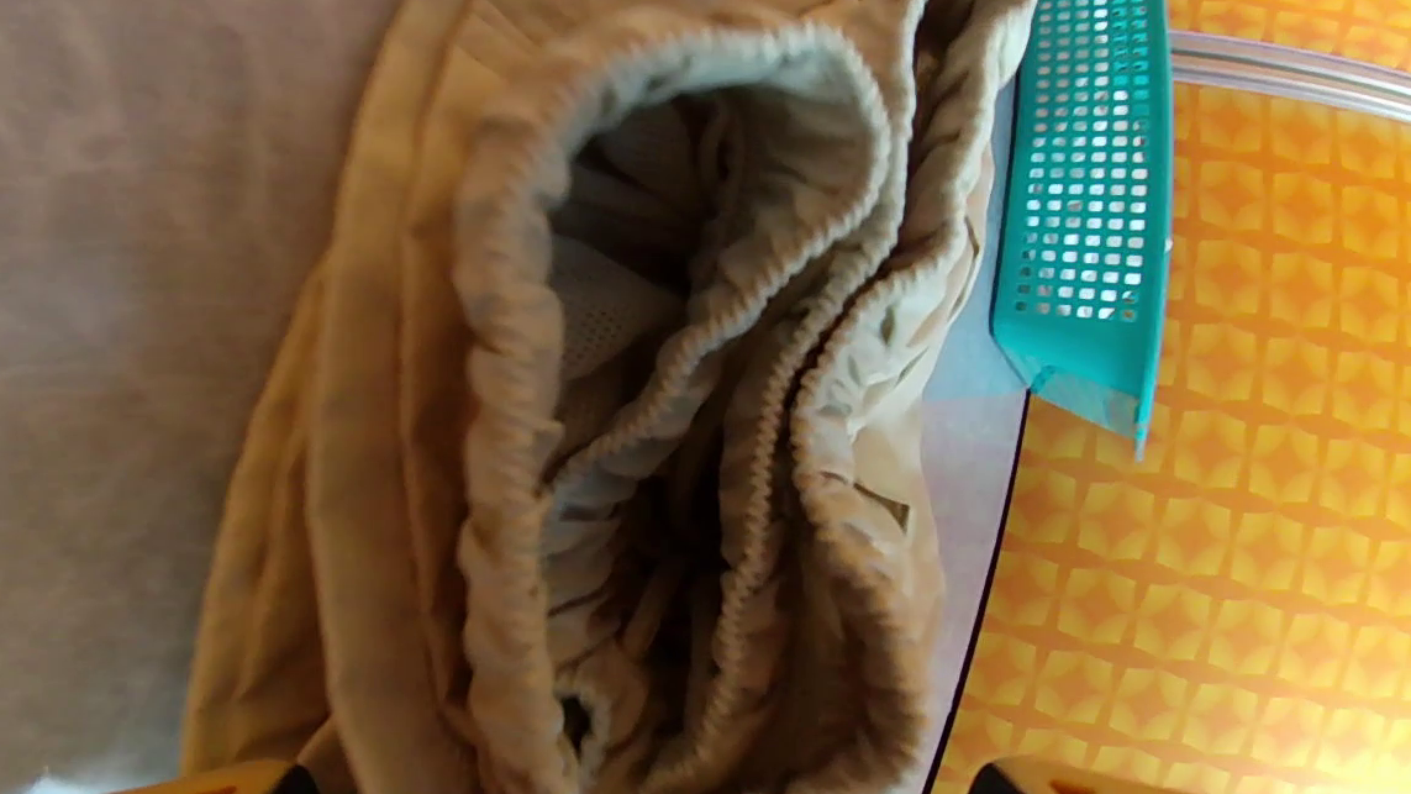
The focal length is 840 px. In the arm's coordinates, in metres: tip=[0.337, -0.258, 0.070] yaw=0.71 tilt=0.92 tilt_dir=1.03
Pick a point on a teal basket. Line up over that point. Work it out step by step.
Teal basket: at (1084, 250)
Going straight down, the gripper lands at: (306, 618)
Offset right in the picture ≈ 0.431 m
Offset up in the picture ≈ 0.053 m
Picture right, in the arm's axes = (cos(yaw), sin(yaw)) = (cos(0.71), sin(0.71)) = (0.758, 0.652)
Picture up, in the arm's axes = (-sin(yaw), cos(yaw)) = (-0.652, 0.758)
Move = offset right · picture right + offset up · picture up = 0.431 · (0.758, 0.652) + 0.053 · (-0.652, 0.758) = (0.292, 0.321) m
Target = tip + move = (0.337, -0.258) + (0.292, 0.321) = (0.629, 0.063) m
Length of the move = √(0.292² + 0.321²) = 0.434 m
Already lined up (within 0.02 m)? 0.434 ≥ 0.02, so no
